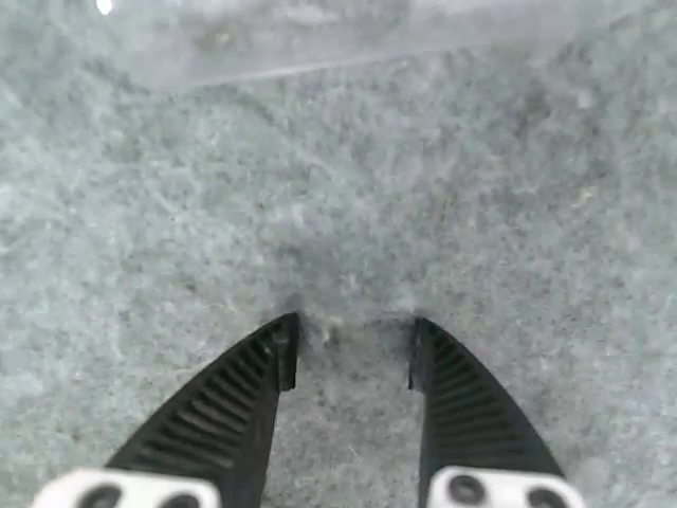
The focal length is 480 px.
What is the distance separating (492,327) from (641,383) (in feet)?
0.160

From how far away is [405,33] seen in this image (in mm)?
111

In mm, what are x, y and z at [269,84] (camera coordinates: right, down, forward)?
(-19, -41, 114)

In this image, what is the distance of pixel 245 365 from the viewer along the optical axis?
10.8 cm

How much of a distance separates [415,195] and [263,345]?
53 millimetres

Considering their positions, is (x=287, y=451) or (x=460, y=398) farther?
(x=287, y=451)

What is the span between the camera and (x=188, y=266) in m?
0.125

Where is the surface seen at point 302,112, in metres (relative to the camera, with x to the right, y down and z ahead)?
(-0.011, -0.034, 0.116)

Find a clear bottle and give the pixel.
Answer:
(286,33)

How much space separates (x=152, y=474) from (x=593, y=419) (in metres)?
0.123

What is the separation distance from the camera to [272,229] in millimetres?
123

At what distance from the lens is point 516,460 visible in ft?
0.275

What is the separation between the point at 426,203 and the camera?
0.123m

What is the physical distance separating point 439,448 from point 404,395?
0.050 meters

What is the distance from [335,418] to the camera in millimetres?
139

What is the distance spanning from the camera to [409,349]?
13.4cm
